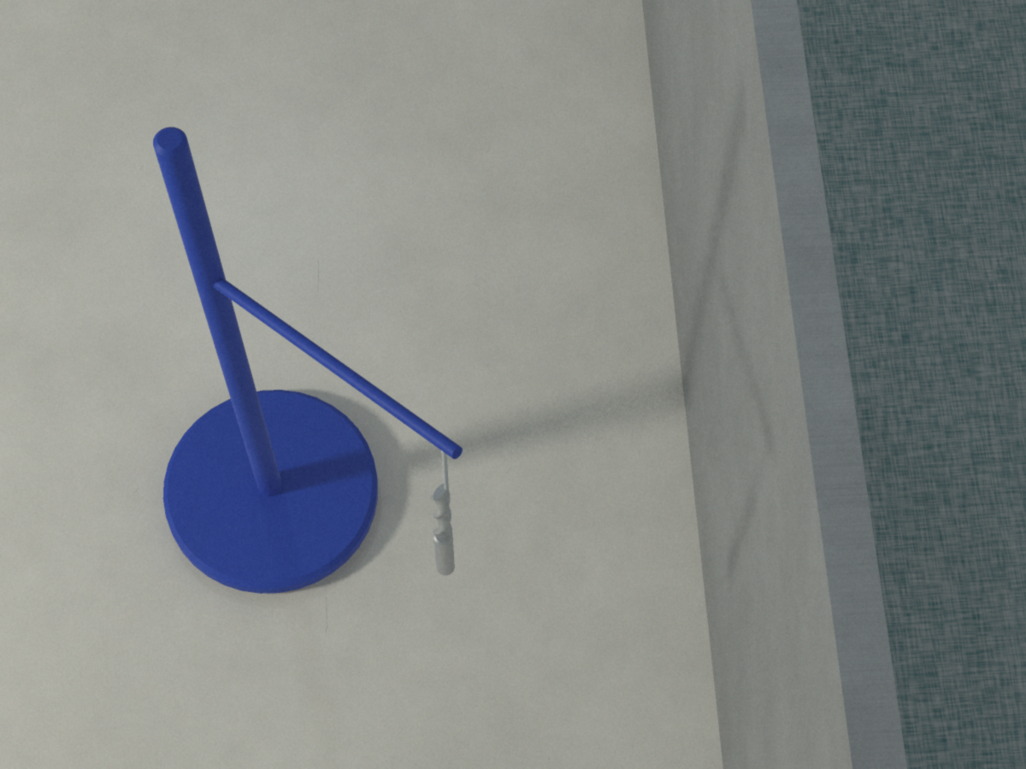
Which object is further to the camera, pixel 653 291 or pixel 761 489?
pixel 653 291

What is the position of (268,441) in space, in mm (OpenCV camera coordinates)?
(-134, 31, 1089)

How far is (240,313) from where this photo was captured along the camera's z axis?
3.992 ft

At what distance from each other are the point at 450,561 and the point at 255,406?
0.518ft

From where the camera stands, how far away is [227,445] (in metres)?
1.166

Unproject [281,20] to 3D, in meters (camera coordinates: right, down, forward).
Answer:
(-0.152, -0.239, 1.304)

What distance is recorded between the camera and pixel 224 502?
1.151 m

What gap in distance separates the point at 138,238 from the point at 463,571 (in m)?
0.299

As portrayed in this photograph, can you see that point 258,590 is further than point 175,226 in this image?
No

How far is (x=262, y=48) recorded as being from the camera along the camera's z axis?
1.296 meters

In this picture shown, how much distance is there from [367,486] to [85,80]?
0.344m

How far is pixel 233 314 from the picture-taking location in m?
0.948

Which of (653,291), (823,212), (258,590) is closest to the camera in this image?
(823,212)

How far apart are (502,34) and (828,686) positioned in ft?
2.126

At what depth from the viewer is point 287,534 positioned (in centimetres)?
114.3

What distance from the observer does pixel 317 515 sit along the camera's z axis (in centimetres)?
114.8

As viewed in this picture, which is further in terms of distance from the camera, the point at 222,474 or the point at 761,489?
the point at 222,474

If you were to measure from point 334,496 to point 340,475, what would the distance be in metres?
0.013

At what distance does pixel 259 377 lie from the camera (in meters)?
1.199

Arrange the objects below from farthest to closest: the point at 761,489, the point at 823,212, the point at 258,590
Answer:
the point at 258,590 → the point at 761,489 → the point at 823,212

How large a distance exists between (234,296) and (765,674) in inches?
11.87

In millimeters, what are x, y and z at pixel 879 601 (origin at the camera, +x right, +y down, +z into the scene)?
(139, 82, 754)

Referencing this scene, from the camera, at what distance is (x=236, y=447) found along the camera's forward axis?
3.824ft
